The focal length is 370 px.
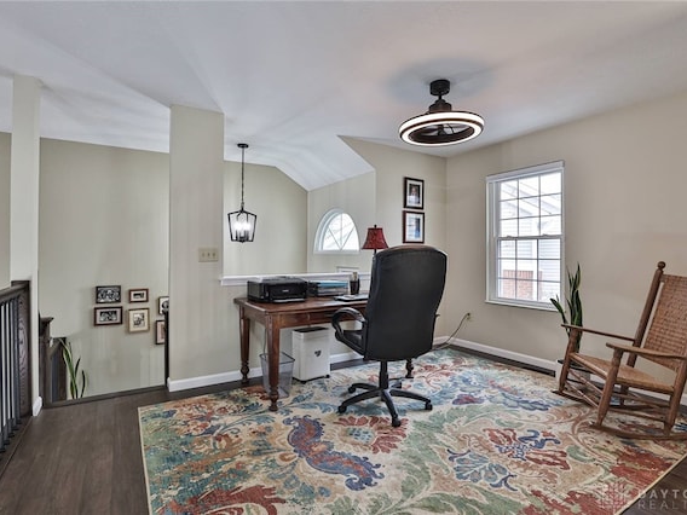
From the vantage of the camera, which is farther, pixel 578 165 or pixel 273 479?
pixel 578 165

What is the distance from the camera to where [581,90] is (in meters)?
2.80

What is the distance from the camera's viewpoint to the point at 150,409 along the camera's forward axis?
2.69 meters

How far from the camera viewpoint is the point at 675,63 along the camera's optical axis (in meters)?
2.42

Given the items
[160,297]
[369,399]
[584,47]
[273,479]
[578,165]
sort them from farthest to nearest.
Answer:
[160,297], [578,165], [369,399], [584,47], [273,479]

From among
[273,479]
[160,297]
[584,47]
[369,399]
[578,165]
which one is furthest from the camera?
[160,297]

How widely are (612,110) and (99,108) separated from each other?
4.43 meters

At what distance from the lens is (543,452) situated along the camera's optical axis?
82.8 inches

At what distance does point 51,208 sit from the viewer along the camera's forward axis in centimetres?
404

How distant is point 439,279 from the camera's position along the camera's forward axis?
8.29 ft

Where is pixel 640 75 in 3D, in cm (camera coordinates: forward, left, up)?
(258, -207, 127)

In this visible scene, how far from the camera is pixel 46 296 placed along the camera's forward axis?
4.01m

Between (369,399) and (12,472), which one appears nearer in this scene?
(12,472)

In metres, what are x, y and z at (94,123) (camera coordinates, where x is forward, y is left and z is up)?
(3.57, 2.41, 1.29)

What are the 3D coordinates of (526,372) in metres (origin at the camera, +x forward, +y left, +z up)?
(3.48, -1.73, -1.09)

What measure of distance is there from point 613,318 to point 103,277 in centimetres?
524

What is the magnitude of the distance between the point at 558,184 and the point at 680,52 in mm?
1420

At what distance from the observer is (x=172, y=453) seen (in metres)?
2.09

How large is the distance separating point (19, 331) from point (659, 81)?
483 cm

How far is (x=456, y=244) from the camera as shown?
15.0ft

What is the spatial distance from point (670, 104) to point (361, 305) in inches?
113

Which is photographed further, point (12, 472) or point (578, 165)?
point (578, 165)

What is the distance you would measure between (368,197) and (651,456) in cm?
322
